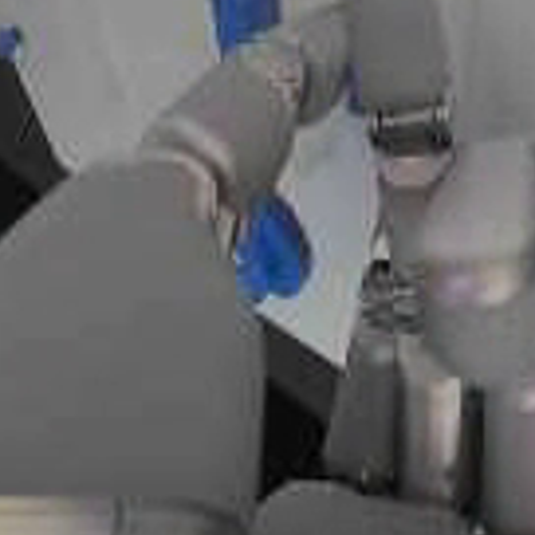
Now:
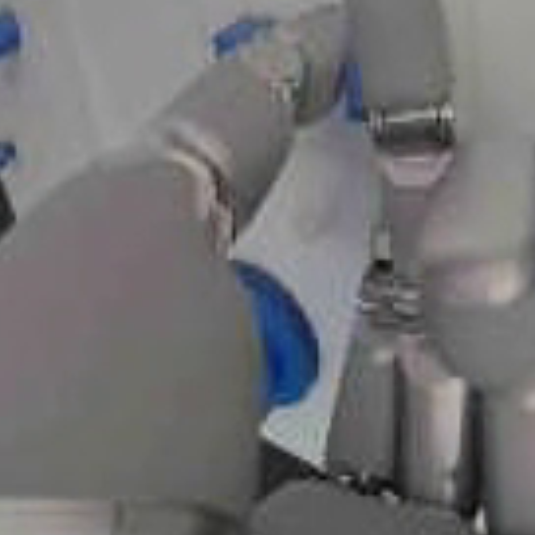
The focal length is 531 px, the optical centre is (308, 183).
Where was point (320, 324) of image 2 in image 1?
[316, 235]
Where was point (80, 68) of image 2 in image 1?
out of view
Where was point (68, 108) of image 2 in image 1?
[73, 8]
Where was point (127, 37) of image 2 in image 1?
out of view
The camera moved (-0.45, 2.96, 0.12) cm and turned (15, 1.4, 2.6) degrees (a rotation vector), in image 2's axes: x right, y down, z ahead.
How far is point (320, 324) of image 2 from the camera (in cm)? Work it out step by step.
In image 1: (316, 235)
Lens distortion: too large to triangulate
Depth ≈ 21.1 cm
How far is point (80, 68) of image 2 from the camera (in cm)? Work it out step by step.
In image 1: out of view, so can't triangulate
Depth ≈ 23.0 cm
